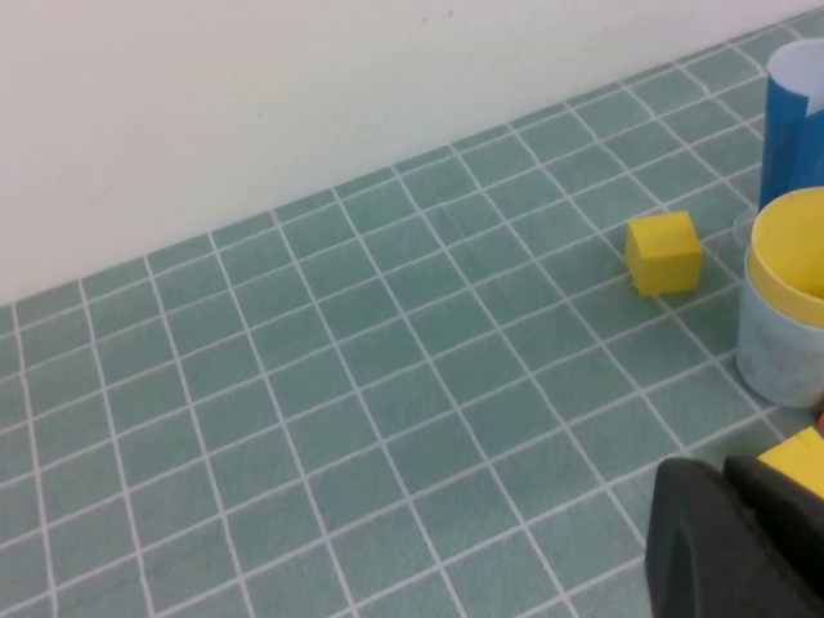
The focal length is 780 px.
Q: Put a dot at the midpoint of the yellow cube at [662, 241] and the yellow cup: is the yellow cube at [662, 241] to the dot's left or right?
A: left
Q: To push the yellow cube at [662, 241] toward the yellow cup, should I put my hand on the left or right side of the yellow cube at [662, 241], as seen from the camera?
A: left
